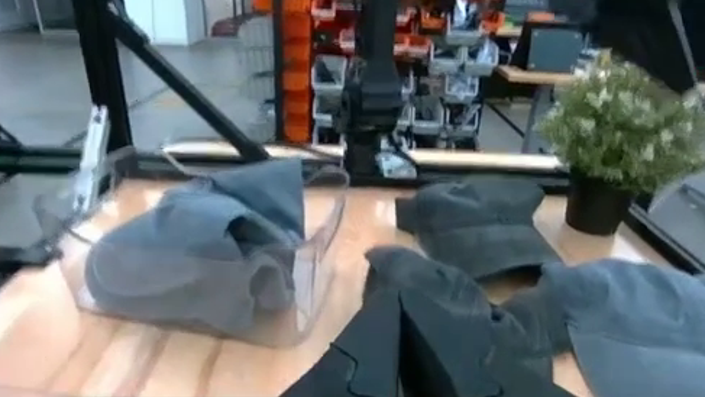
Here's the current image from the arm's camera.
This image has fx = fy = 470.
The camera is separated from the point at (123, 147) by 0.685 meters.
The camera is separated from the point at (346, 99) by 0.679 meters.
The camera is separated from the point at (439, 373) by 0.068 meters.
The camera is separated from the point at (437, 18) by 2.176 meters.
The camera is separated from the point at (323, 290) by 0.462 meters.
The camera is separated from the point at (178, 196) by 0.390 meters.
